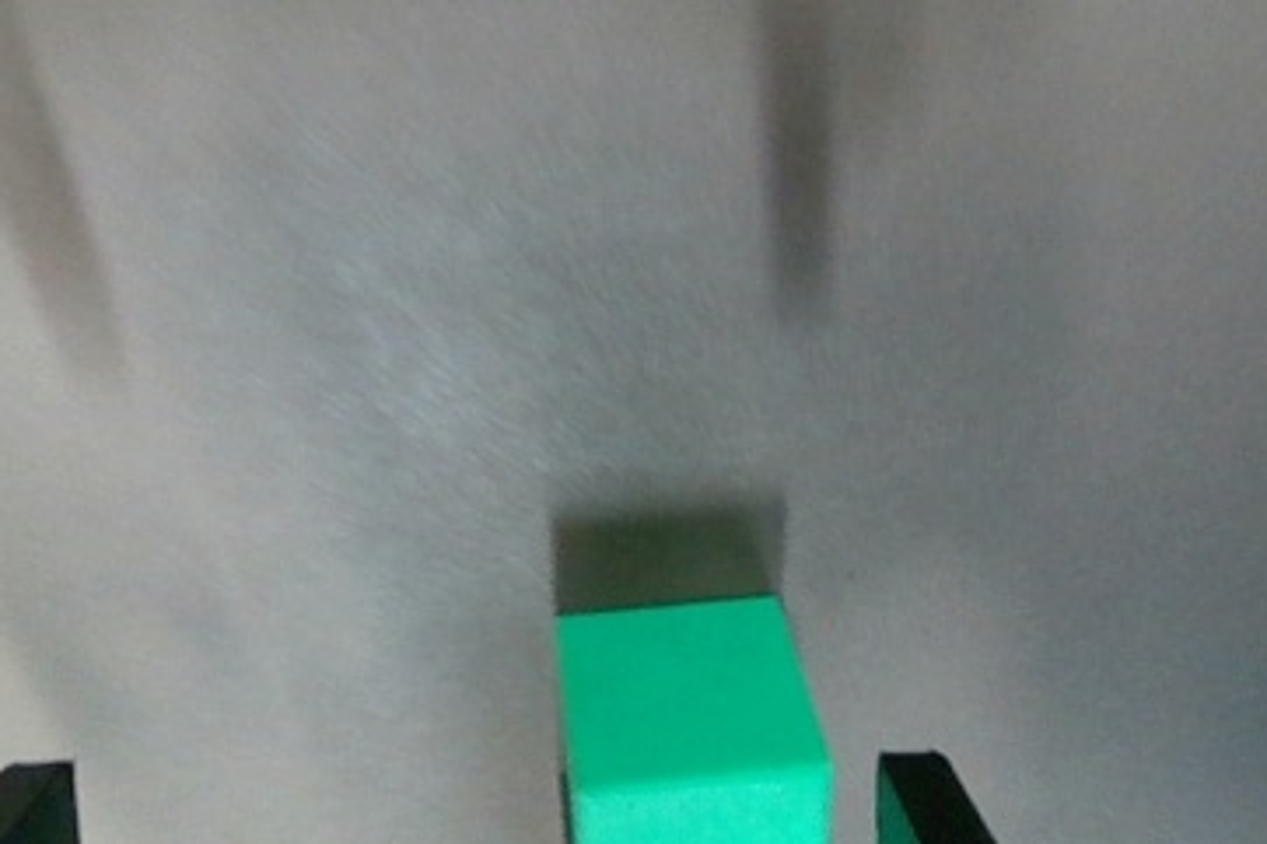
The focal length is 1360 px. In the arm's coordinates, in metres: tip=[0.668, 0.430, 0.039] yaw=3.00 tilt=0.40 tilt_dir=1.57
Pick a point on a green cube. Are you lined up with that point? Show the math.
Green cube: at (687, 772)
Going straight down, the gripper lands at: (475, 549)
Error right in the image ~ 0.026 m
Error up in the image ~ -0.008 m
Image right, in the arm's axes = (cos(yaw), sin(yaw)) = (cos(3.00), sin(3.00)) = (-0.990, 0.141)
Image up, in the arm's axes = (-sin(yaw), cos(yaw)) = (-0.141, -0.990)
Move = error right * image right + error up * image up = 0.026 * (-0.990, 0.141) + (-0.008) * (-0.141, -0.990) = (-0.025, 0.012) m
Target = tip + move = (0.668, 0.430) + (-0.025, 0.012) = (0.643, 0.442) m
Length of the move = sqrt((-0.025)**2 + 0.012**2) = 0.028 m
Lined up (within 0.02 m)? 0.028 >= 0.02, so no
